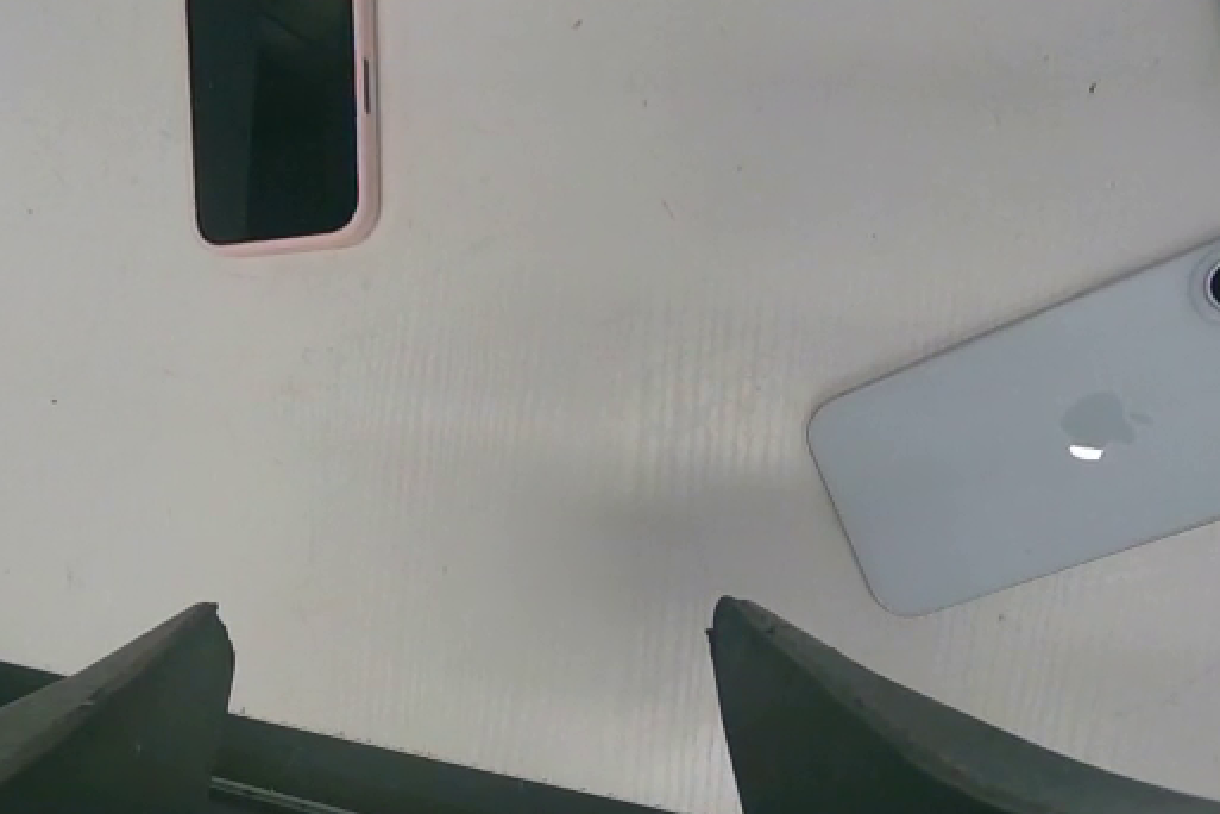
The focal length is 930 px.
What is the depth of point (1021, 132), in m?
0.264
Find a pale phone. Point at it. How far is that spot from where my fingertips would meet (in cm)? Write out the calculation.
Where the fingertips would meet: at (469, 619), depth: about 14.9 cm
Pale phone: at (1047, 462), depth: about 26.3 cm
Ahead = object depth - fingertip depth = 26.3 - 14.9 = 11.4 cm
Right of the fingertips: about 16.4 cm
Down from the fingertips: about -3.1 cm
Straight-line distance = sqrt(ahead^2 + right^2 + down^2) = sqrt(11.4^2 + 16.4^2 + (-3.1)^2) = 20.2 cm
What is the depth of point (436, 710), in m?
0.342
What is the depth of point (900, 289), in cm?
27.8
